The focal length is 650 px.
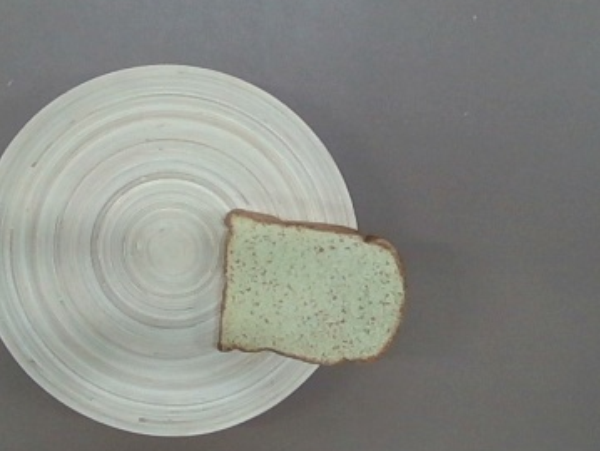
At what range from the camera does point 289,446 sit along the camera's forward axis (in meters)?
0.59

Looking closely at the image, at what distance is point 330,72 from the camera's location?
0.53 metres

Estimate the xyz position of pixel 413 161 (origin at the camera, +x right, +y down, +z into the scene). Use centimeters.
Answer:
(9.2, -5.3, 55.0)

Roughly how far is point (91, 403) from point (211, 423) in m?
0.10

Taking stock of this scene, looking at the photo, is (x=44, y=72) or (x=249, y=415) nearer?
(x=44, y=72)

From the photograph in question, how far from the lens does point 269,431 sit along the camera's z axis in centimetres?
58.1

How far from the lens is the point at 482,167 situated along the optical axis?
559mm

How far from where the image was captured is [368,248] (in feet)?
1.62

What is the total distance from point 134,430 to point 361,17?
1.251 feet

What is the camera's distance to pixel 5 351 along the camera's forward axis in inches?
20.88

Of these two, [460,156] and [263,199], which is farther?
[460,156]

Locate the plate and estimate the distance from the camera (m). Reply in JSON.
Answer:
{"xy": [112, 248], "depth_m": 0.519}

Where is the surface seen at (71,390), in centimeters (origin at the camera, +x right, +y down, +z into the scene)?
(-18.9, 13.6, 51.5)

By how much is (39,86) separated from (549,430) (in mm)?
539

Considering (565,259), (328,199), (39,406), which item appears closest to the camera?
(328,199)

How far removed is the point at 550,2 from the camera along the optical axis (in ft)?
1.77

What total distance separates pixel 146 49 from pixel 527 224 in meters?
0.35

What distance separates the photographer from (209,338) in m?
0.54
